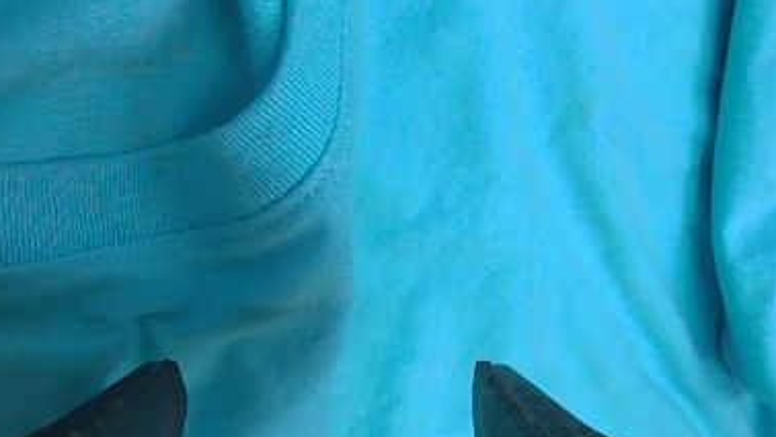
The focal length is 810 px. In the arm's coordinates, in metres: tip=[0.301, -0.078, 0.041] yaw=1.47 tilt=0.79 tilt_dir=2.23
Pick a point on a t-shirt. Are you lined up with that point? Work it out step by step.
T-shirt: at (323, 95)
Where the gripper would land if it went straight down: (283, 348)
Gap right in the picture ≈ 0.005 m
Gap up in the picture ≈ 0.050 m
Picture right, in the arm's axes = (cos(yaw), sin(yaw)) = (cos(1.47), sin(1.47)) = (0.101, 0.995)
Picture up, in the arm's axes = (-sin(yaw), cos(yaw)) = (-0.995, 0.101)
Move = gap right × picture right + gap up × picture up = 0.005 × (0.101, 0.995) + 0.050 × (-0.995, 0.101) = (-0.049, 0.010) m
Target = tip + move = (0.301, -0.078) + (-0.049, 0.010) = (0.252, -0.068) m
Distance to move = √((-0.049)² + 0.010²) = 0.050 m
Lined up (within 0.02 m)? 0.050 ≥ 0.02, so no
